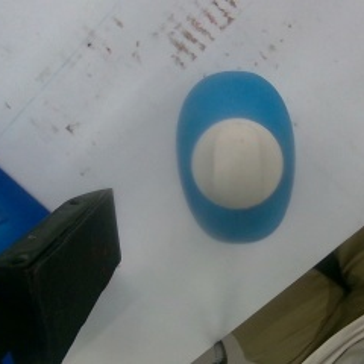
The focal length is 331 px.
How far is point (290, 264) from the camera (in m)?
0.340
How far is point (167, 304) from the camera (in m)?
0.350
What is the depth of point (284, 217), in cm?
32.6
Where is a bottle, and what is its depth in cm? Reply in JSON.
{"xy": [237, 161], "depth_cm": 10.9}
